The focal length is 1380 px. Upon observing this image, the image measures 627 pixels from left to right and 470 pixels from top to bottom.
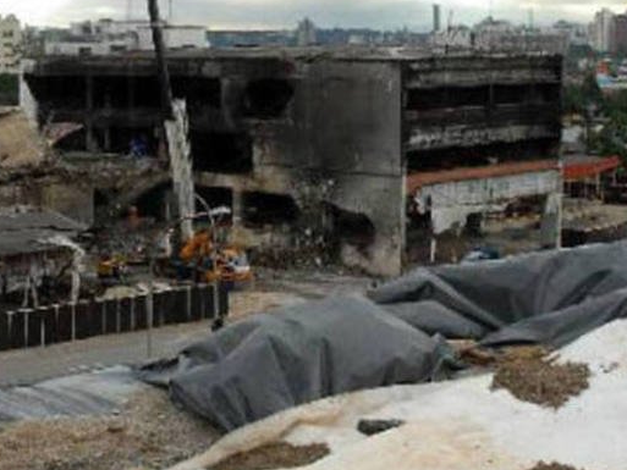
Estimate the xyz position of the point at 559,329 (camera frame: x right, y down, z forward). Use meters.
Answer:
(1.94, 0.75, 10.93)

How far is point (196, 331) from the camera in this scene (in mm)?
28128

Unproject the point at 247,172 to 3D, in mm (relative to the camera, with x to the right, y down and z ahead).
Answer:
(-2170, -2048, 45171)

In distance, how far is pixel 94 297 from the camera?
31625 millimetres

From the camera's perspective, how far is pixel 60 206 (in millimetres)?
41047

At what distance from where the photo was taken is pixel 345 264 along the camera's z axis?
4334 cm

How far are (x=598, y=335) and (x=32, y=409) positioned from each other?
4350 mm

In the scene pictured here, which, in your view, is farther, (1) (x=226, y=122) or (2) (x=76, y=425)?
(1) (x=226, y=122)

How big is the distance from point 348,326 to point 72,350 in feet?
53.1

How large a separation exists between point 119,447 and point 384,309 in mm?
2820

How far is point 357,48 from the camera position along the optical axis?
51168 mm

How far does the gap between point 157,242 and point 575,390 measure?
99.4 ft

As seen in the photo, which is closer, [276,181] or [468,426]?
[468,426]

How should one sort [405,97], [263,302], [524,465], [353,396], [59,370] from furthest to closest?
[405,97] → [263,302] → [59,370] → [353,396] → [524,465]

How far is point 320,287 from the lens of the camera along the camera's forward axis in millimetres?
38627

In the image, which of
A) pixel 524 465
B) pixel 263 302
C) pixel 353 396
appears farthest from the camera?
pixel 263 302

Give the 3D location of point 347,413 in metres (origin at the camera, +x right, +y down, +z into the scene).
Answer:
(0.23, 1.20, 9.22)

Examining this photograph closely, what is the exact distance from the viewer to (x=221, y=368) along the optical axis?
10.3 metres

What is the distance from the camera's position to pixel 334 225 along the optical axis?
43.8m

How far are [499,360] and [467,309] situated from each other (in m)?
1.76

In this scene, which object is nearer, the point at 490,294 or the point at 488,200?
the point at 490,294

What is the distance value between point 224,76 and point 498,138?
9.13 metres

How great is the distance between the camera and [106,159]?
44423 millimetres
